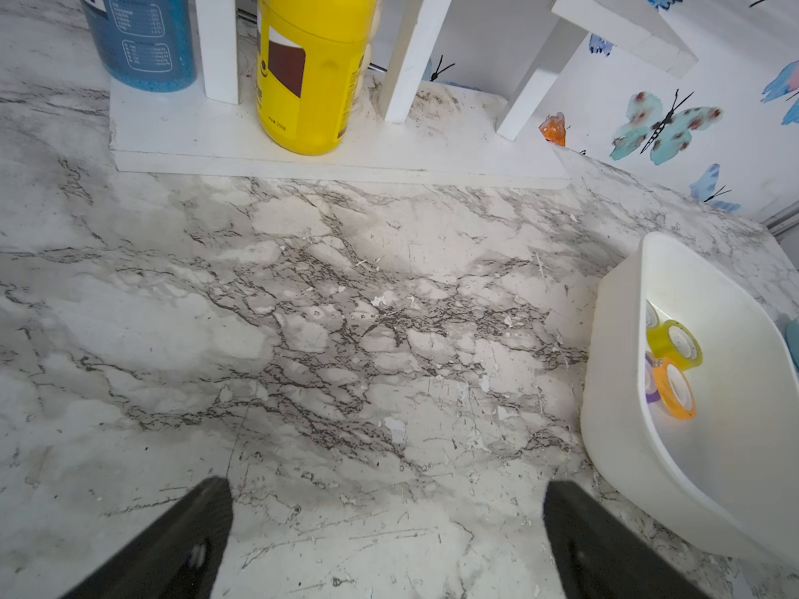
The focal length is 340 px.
which way to nudge the arm for the blue can at pixel (x=142, y=41), left or right left
How much lateral travel brings the tool tip in line with the white storage box at pixel (x=618, y=415) in mm? right: 153 mm
Would the yellow bottle at pixel (x=313, y=78) remain out ahead of the end effector after it moves 80 mm forward? yes
Where do I need to move, side to side and up and down, to be pointing at the yellow bottle at pixel (x=313, y=78) in mm? left: 49 mm, up: 113 mm
